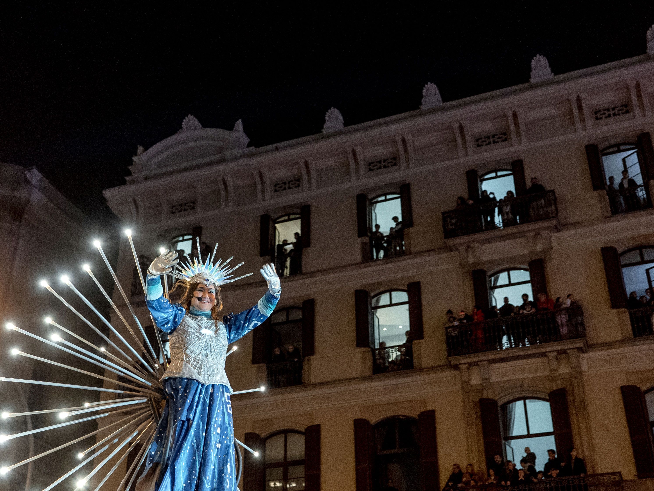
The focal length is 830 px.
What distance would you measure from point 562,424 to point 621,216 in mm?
5971

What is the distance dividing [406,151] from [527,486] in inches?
439

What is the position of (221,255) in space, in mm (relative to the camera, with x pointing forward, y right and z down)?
(27496, -3497, 342)

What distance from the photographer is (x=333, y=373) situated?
2388 centimetres

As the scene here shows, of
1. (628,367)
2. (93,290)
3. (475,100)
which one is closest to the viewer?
(628,367)

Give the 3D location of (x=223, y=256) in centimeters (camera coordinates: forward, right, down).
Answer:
(2697, -338, 36)

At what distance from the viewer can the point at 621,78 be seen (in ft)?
79.7

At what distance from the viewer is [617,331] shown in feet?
70.8

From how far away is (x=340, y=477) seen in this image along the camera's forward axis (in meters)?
22.4

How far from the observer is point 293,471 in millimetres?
23231

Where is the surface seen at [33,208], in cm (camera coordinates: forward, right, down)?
(2991, -1071, -134)

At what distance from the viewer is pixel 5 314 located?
27642 mm

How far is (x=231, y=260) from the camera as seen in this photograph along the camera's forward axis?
2554 cm

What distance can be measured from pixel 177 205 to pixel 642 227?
15.1m

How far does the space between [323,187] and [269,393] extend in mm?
7009

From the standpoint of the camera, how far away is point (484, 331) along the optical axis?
870 inches

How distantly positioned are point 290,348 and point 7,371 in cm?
979

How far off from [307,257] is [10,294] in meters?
10.5

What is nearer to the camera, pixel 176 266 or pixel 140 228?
pixel 176 266

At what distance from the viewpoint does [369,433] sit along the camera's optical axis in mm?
22568

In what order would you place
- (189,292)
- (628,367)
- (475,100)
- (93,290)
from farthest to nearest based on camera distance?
(93,290) > (475,100) > (628,367) > (189,292)

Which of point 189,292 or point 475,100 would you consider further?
point 475,100

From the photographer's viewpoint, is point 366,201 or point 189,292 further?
point 366,201
